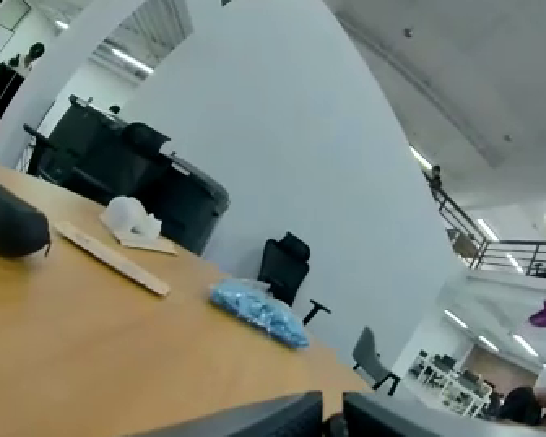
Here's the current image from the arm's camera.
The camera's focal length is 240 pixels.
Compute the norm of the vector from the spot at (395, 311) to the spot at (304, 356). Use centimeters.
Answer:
247.2 cm
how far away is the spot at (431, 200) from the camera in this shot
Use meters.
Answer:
2.502 m
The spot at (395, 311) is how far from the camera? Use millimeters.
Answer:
2423 mm
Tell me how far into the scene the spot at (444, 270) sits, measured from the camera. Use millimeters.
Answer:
2502 mm
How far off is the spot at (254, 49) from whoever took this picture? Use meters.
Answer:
2.438 m
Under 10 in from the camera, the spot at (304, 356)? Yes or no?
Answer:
no
